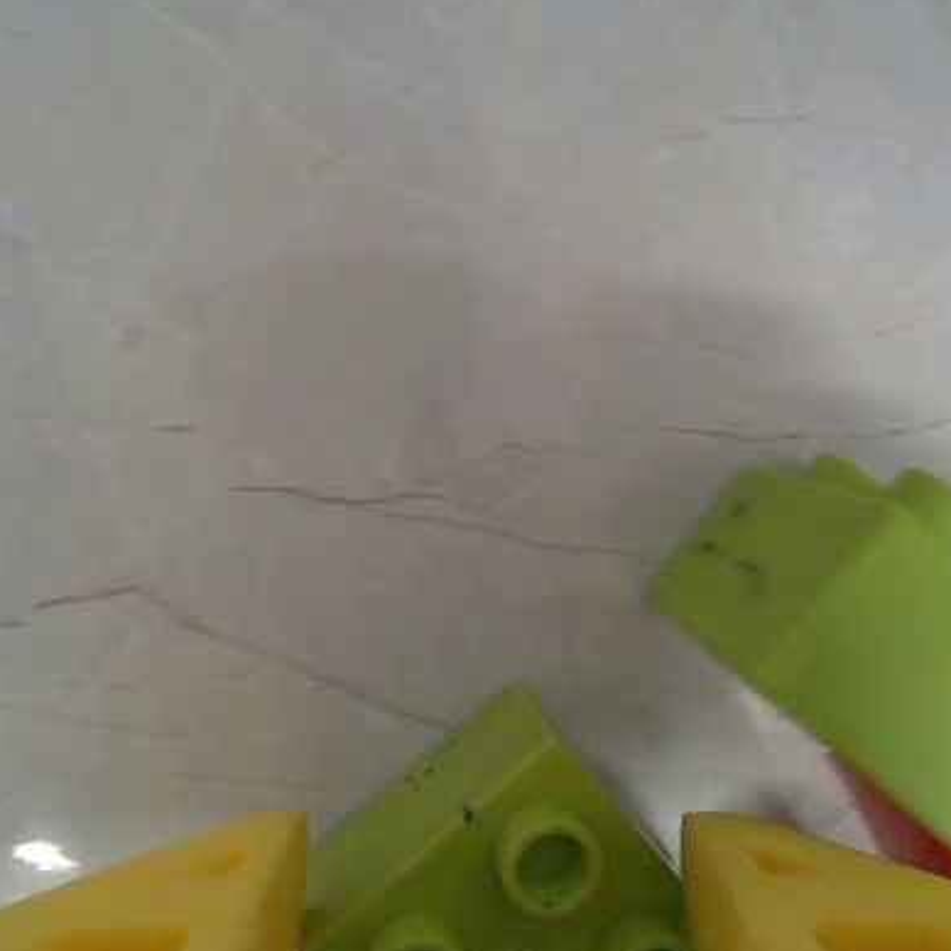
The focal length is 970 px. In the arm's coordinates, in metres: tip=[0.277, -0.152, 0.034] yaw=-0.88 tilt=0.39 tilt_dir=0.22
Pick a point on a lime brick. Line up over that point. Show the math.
Lime brick: at (511, 920)
Where the gripper would land: (496, 864)
Offset right in the image ≈ 0.001 m
Offset up in the image ≈ -0.003 m
Image right, in the arm's axes = (cos(yaw), sin(yaw)) = (cos(-0.88), sin(-0.88)) = (0.637, -0.771)
Image up, in the arm's axes = (-sin(yaw), cos(yaw)) = (0.771, 0.637)
Move = offset right × image right + offset up × image up = 0.001 × (0.637, -0.771) + (-0.003) × (0.771, 0.637) = (-0.002, -0.003) m
Target = tip + move = (0.277, -0.152) + (-0.002, -0.003) = (0.275, -0.155) m
Distance to move = √((-0.002)² + (-0.003)²) = 0.004 m
Lined up before moving (within 0.02 m)? 0.004 < 0.02, so yes
